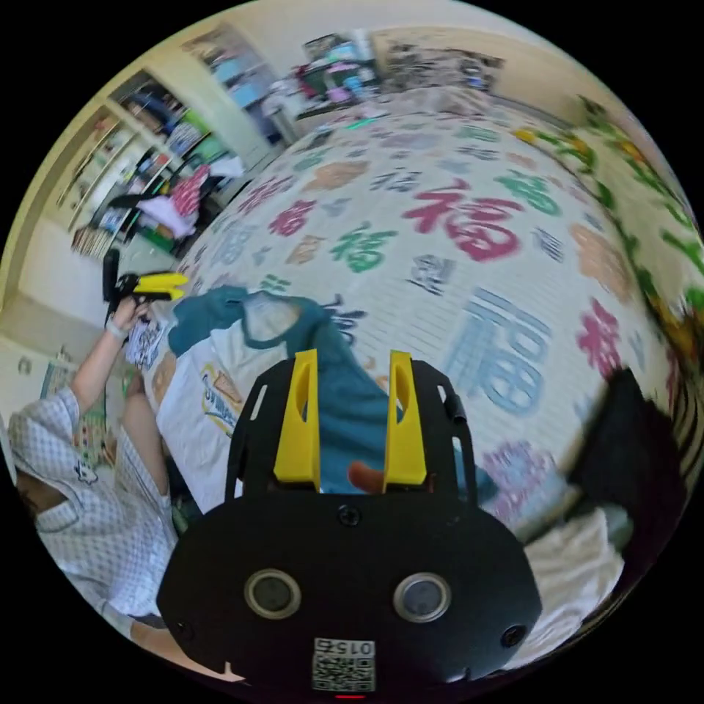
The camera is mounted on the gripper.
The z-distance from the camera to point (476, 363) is 21.7 cm.
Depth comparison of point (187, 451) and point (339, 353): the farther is point (187, 451).
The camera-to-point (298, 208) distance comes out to 41.1 cm.
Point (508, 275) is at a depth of 22.4 cm.
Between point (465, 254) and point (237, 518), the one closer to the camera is point (237, 518).
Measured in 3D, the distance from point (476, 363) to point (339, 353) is 17.2 cm.
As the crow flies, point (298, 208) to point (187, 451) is 61.5 cm.
